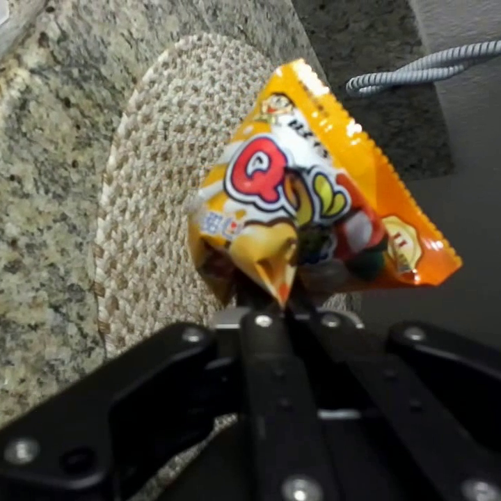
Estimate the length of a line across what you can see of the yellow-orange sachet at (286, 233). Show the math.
Real span ≈ 6.5 cm
Edges: (212, 292), (384, 156)
Span in the image = √((384 − 212)² + (292 − 156)²) = 219 px
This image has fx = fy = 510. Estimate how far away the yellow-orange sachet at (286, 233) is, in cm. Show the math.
Depth = focal length × real span / span in the image = 510 × 6.5 / 219 = 15.1 cm
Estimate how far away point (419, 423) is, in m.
0.085
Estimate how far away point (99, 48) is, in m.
0.300
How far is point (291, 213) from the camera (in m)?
0.144
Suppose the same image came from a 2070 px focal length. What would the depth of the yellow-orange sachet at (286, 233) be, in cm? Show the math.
Depth = focal length × real span / span in the image = 2070 × 6.5 / 219 = 61.4 cm
